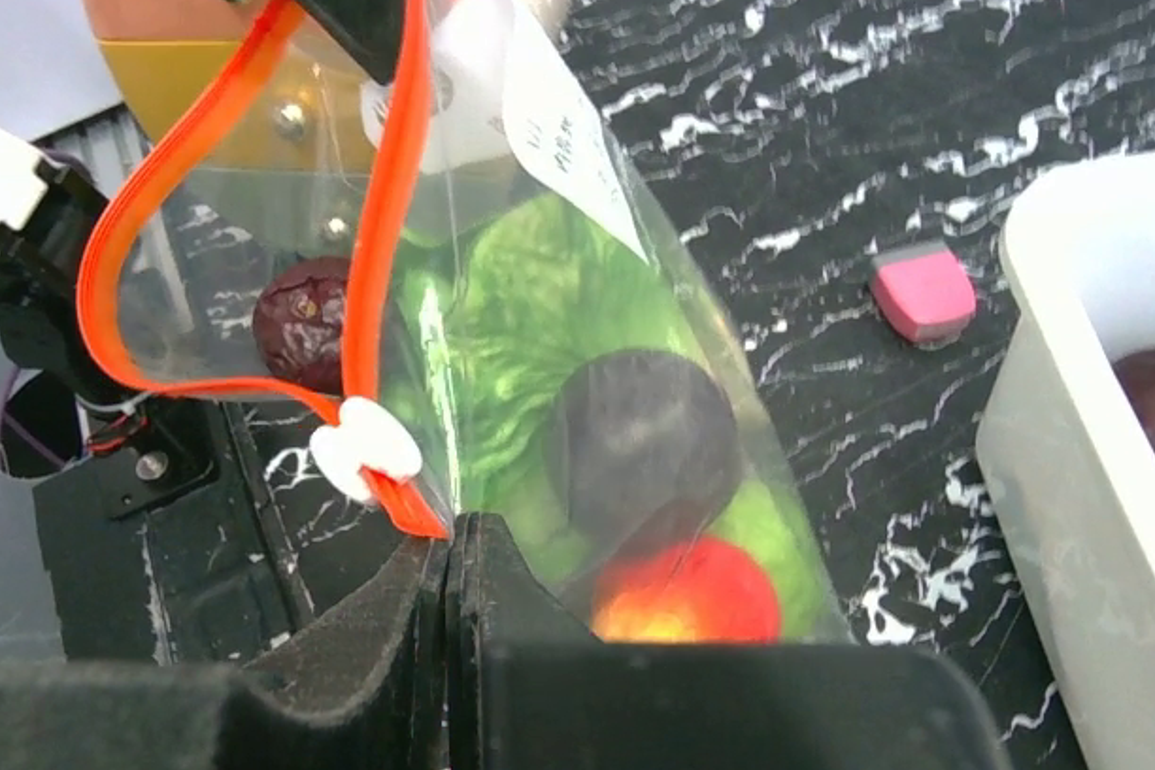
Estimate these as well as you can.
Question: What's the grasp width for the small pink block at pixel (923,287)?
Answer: 0.047 m

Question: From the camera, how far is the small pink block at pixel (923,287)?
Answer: 0.443 m

